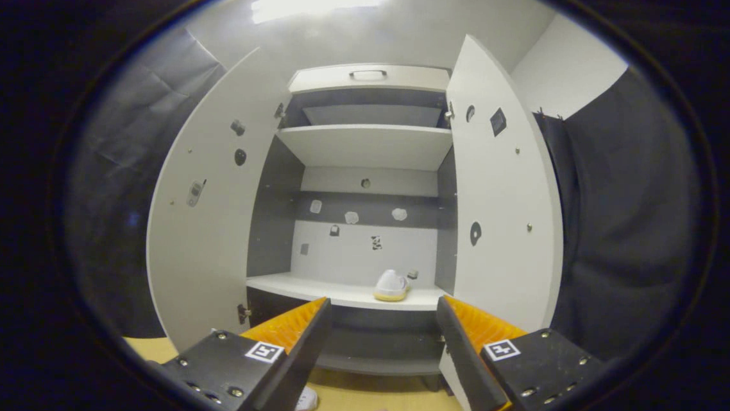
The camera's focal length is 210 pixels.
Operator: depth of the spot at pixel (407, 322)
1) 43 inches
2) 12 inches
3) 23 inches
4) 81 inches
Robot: 3
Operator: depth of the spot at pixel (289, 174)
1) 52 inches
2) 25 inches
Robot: 2
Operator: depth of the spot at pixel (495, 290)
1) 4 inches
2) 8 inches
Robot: 2
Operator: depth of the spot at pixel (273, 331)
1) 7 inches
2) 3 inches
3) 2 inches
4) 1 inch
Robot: 2
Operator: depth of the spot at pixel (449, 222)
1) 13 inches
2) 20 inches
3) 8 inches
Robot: 2
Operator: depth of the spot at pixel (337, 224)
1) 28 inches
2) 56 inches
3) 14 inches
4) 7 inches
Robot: 1
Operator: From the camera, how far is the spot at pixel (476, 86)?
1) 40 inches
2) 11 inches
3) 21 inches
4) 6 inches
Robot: 2
